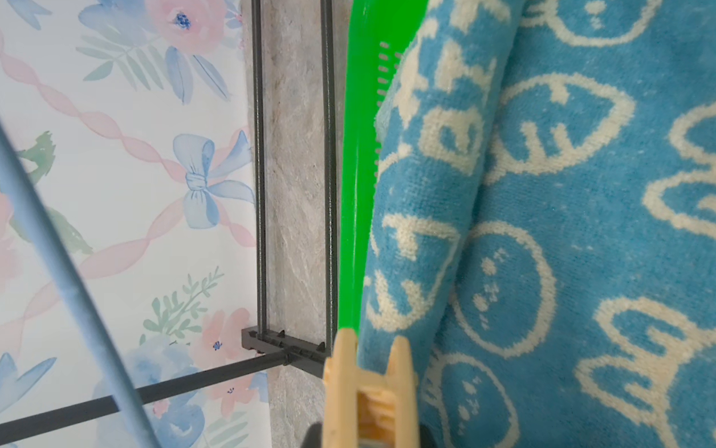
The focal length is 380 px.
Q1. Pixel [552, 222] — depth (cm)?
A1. 13.0 centimetres

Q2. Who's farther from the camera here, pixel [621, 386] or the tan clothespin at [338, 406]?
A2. Pixel [621, 386]

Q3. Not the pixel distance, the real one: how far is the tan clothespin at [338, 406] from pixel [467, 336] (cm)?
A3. 9.4 centimetres

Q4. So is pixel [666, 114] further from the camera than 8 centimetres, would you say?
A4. Yes

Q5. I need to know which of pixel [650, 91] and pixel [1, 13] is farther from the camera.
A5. Pixel [1, 13]

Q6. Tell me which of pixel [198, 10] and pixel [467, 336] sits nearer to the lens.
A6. Pixel [467, 336]

